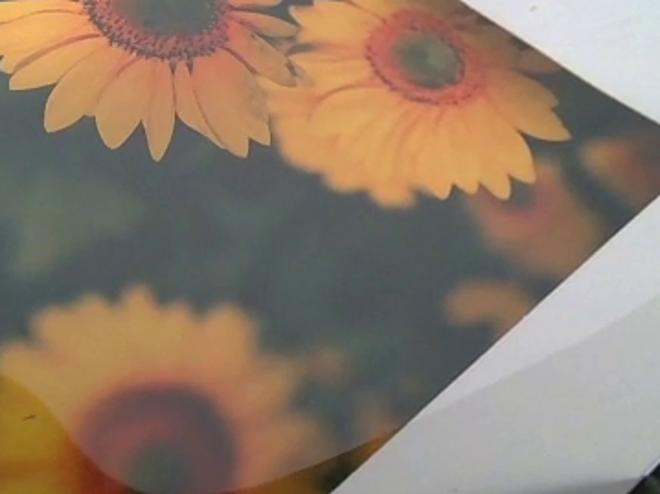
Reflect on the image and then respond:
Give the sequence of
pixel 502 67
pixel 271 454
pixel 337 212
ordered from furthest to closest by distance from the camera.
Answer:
pixel 502 67 → pixel 337 212 → pixel 271 454

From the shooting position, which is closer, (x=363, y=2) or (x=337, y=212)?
(x=337, y=212)

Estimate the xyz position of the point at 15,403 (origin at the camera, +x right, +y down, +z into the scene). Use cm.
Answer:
(-4.7, 2.4, 10.5)

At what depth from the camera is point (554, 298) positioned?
0.415 ft

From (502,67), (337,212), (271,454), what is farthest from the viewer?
(502,67)

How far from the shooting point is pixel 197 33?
0.143 meters

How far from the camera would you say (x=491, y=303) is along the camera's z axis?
0.126 metres

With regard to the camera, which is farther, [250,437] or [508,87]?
[508,87]

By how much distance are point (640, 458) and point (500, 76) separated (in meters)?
0.078

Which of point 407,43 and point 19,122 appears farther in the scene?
point 407,43

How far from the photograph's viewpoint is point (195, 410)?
0.109 metres

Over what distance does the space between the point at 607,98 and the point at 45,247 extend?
0.369 feet

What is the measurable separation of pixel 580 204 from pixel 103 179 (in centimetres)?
8.7

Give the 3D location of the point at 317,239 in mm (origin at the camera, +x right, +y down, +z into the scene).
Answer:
(-2, -1, 126)

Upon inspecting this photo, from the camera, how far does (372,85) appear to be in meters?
0.144

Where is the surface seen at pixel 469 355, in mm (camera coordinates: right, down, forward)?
(23, 18, 121)

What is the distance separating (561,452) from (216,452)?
0.053 m

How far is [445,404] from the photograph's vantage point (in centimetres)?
11.4

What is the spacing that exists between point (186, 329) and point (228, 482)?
2.5 centimetres

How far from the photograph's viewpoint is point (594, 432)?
0.114m

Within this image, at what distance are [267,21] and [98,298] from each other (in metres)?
0.069

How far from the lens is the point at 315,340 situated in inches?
4.63

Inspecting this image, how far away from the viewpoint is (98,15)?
5.58 inches
